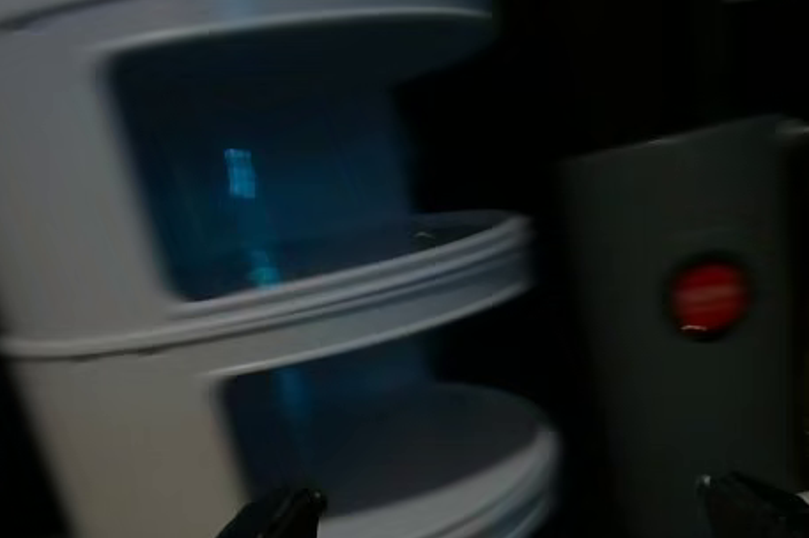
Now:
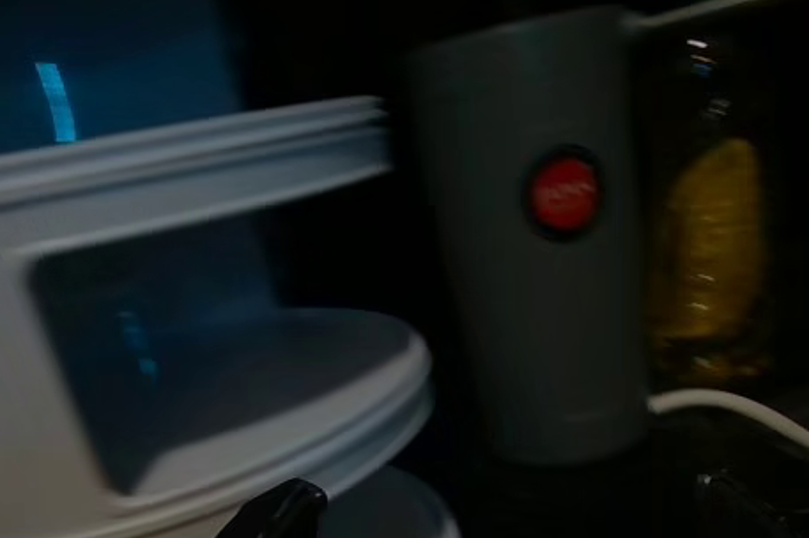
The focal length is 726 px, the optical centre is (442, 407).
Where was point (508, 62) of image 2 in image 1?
[658, 173]
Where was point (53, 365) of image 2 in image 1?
[229, 460]
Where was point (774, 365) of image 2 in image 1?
out of view
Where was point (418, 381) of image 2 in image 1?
[543, 475]
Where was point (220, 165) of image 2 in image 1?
[371, 302]
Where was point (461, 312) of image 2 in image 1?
[602, 397]
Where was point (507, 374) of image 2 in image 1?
[642, 460]
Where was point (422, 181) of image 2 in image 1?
[572, 273]
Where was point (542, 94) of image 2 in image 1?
[690, 202]
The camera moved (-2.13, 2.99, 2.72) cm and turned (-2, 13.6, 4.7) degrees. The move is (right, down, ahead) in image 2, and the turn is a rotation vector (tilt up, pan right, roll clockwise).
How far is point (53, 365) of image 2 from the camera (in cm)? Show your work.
Same point in image 1: (229, 460)
Lens distortion: small
Corrected for the turn = (229, 460) rotated by (2, -13.6, -4.7) degrees = (30, 465)
Disparity in y = 465 - 365 = 100 px
Pixels from centre = 465 - 407 = 58 px
Depth = (focal length * move down - pixels from centre * move ahead) / disparity = (726 * 2.99 - 58 * 2.72) / 100 = (2170.74 - 157.76) / 100 = 2012.98 / 100 = 20.1 cm
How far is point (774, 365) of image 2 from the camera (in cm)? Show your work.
Same point in image 1: out of view, so can't triangulate
Estimated depth ~ 53.7 cm
